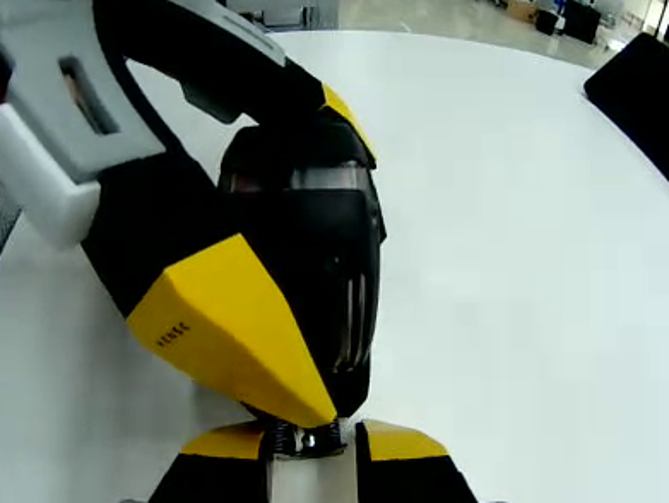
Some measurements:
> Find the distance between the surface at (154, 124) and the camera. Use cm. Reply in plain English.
From the viewpoint of this photo, the surface at (154, 124) is 6.6cm away.
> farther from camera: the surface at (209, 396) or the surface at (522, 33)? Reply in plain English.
Depth comparison of the surface at (209, 396) and the surface at (522, 33): the farther is the surface at (522, 33).
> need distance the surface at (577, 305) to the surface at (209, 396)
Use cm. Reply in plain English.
As the crow flies, the surface at (577, 305) to the surface at (209, 396) is 18.7cm.
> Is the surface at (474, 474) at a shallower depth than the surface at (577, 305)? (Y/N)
Y.
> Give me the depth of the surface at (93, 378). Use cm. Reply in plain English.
From where the picture was taken, the surface at (93, 378) is about 12.9cm away.
